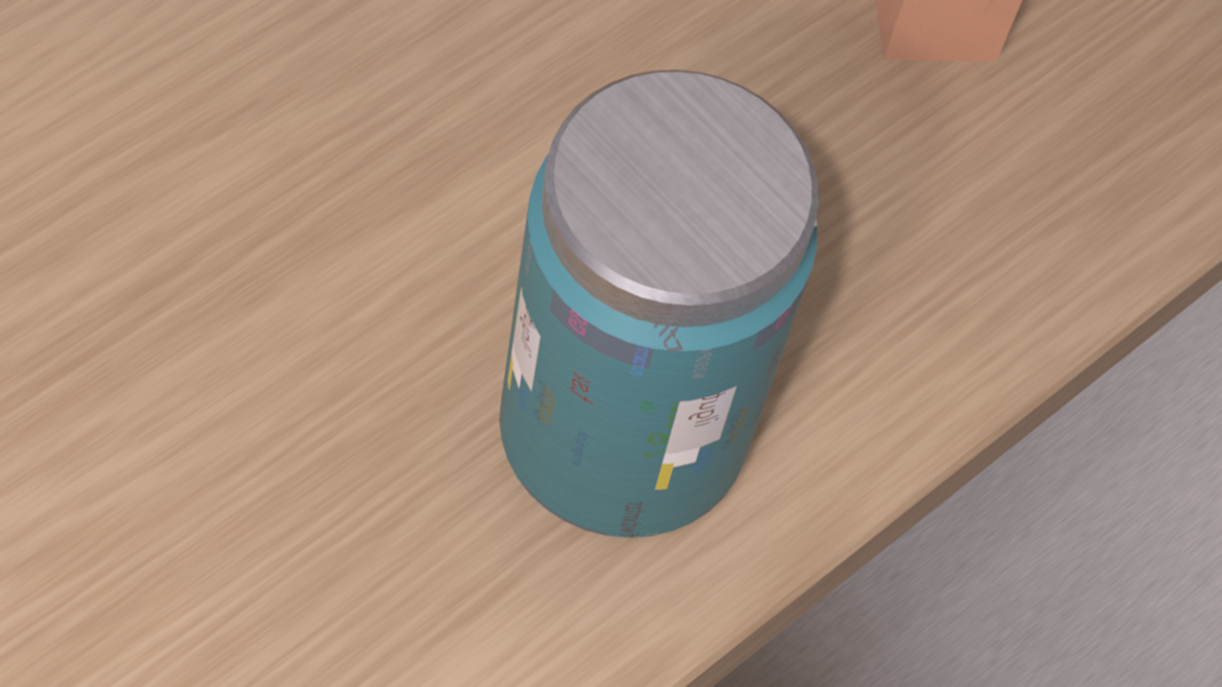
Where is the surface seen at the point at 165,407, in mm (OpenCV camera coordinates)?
(-128, 19, 713)

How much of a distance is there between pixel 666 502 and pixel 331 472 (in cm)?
9.9

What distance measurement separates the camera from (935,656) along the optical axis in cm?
154.4

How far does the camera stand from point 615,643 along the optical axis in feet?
2.274

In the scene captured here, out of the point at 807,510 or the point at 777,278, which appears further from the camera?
the point at 807,510

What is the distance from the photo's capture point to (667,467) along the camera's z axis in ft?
2.170

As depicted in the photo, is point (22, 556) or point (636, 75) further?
point (22, 556)

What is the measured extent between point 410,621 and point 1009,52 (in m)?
0.276

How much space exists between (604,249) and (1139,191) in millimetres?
257

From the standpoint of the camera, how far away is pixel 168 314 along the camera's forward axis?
0.727 meters

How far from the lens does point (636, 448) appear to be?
651 millimetres

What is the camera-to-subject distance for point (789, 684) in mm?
1525

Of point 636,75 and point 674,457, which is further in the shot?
point 674,457

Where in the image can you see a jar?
[654, 300]

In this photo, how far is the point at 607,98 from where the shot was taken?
0.610 metres

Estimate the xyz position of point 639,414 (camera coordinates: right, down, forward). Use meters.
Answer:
(0.007, 0.018, 0.633)

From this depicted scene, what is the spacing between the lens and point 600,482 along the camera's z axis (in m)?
0.672

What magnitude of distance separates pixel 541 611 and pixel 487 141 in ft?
0.512
